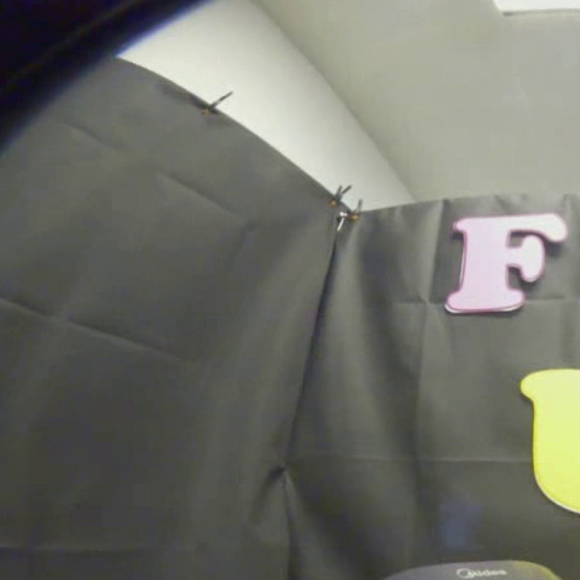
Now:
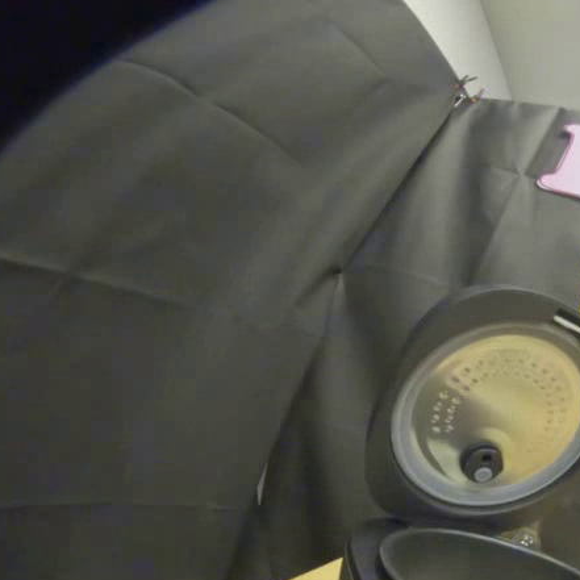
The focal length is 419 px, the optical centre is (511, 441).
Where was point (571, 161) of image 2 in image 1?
[472, 267]
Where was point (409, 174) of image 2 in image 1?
[315, 334]
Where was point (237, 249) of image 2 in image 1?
[171, 478]
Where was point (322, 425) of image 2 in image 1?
out of view
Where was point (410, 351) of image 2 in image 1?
out of view
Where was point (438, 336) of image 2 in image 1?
out of view
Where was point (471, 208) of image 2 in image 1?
[387, 354]
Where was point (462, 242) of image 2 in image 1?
[391, 397]
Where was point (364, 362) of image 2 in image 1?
[341, 550]
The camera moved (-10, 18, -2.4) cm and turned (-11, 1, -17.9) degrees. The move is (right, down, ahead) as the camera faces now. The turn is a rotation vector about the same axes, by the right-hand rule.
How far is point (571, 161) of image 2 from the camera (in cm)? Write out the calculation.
Same point in image 1: (472, 267)
Lens distortion: too large to triangulate
Depth ~ 93.0 cm
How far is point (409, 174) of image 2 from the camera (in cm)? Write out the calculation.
Same point in image 1: (315, 334)
Lens distortion: too large to triangulate
Depth ~ 92.1 cm
